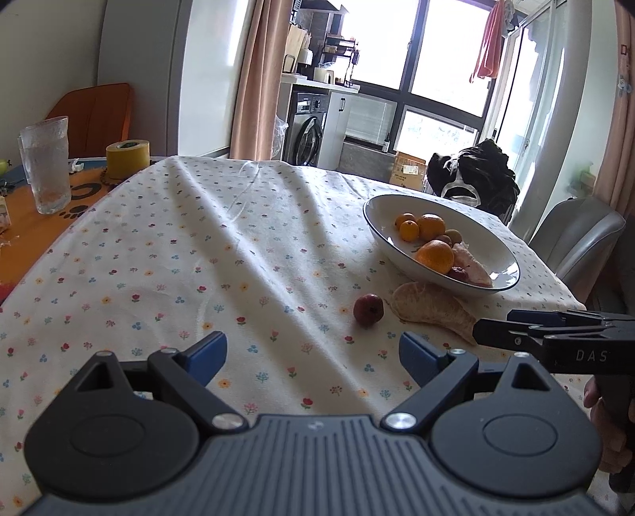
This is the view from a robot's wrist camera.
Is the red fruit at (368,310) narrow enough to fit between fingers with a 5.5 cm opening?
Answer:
Yes
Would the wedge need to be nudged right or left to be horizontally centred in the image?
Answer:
left
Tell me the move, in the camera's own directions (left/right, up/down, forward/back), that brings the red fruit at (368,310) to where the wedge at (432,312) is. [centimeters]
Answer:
right by 6.2, then down by 0.6, then forward by 1.6
